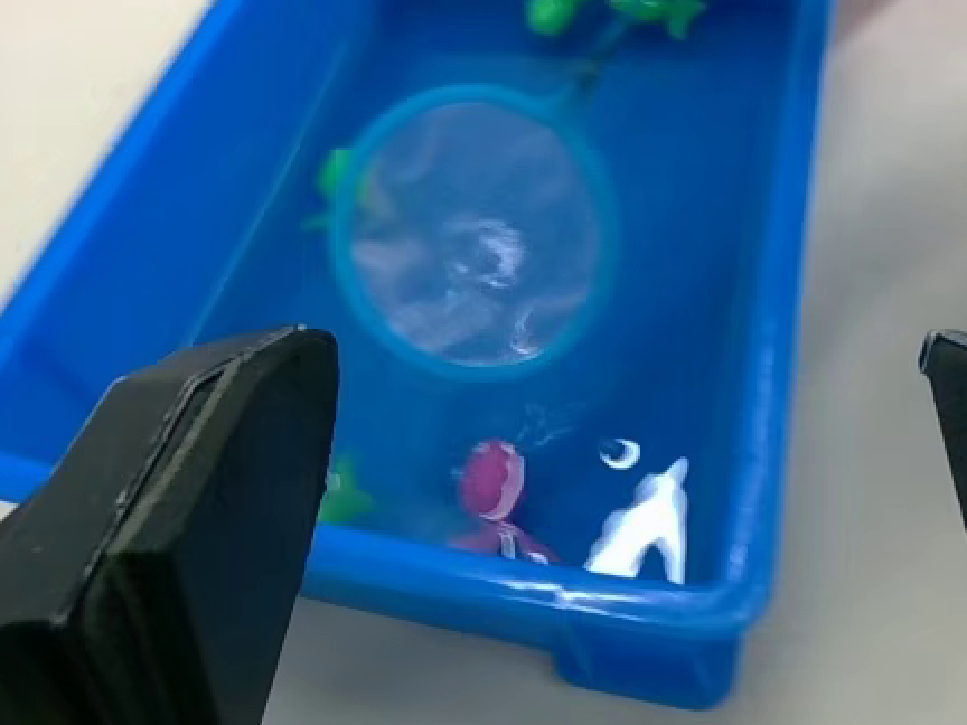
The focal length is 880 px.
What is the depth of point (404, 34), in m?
0.34
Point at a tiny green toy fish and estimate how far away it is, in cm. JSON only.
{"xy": [639, 3], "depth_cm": 32.1}
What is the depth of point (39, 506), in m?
0.06
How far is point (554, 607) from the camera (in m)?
0.17
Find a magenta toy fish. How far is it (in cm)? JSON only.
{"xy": [493, 477], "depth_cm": 23.6}
